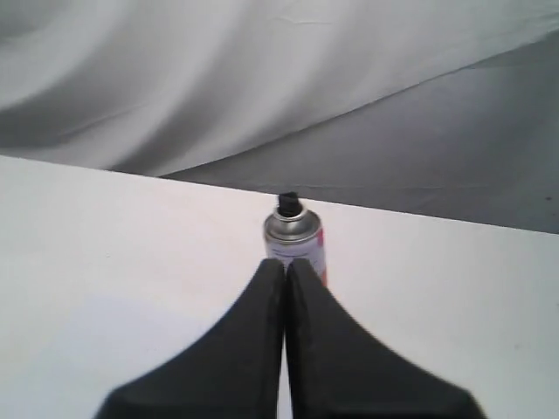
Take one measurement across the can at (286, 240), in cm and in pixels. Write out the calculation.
Real size ≈ 5.6 cm
Edges: (264, 242), (323, 237)
Size in pixels = √((323 - 264)² + (242 - 237)²) = 59 px
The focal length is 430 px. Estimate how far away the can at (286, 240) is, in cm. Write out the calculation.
Distance from the camera = focal length × real size / size in pixels = 430 × 5.6 / 59 = 40.8 cm
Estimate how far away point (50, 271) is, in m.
0.589
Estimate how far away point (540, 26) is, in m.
0.708
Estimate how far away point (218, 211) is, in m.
0.675
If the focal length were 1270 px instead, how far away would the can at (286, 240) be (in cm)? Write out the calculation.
Distance from the camera = focal length × real size / size in pixels = 1270 × 5.6 / 59 = 120.5 cm
